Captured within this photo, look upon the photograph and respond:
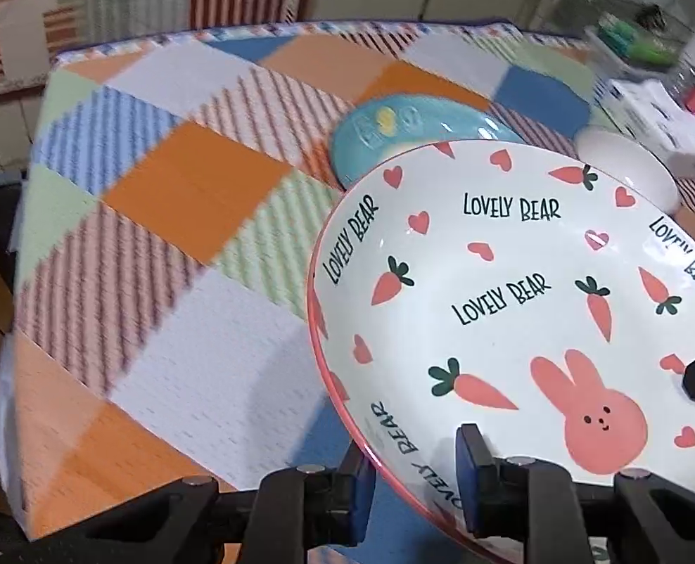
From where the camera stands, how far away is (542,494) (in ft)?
0.277

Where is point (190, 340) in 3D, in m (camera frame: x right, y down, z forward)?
(-0.105, 0.037, 0.339)

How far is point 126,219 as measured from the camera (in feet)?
1.286

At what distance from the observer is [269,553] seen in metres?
0.071

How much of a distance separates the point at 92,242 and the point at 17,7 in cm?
106.2

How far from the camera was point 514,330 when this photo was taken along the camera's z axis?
0.643 ft

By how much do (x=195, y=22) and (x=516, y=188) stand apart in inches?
49.61

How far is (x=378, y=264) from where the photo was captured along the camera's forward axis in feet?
0.629

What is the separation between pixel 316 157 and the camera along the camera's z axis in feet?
1.518

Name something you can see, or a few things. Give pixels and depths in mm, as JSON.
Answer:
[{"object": "checked cloth", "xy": [160, 238], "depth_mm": 385}]

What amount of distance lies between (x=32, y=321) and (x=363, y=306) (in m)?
0.277

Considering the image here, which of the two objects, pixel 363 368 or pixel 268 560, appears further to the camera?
pixel 363 368

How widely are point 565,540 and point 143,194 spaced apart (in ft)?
1.353

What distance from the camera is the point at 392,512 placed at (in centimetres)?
29.0

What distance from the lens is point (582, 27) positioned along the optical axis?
3.937 ft

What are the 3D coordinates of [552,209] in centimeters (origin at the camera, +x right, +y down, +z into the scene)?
(9.3, -3.5, 22.8)

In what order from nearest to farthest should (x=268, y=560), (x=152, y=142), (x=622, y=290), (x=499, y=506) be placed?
(x=268, y=560) < (x=499, y=506) < (x=622, y=290) < (x=152, y=142)
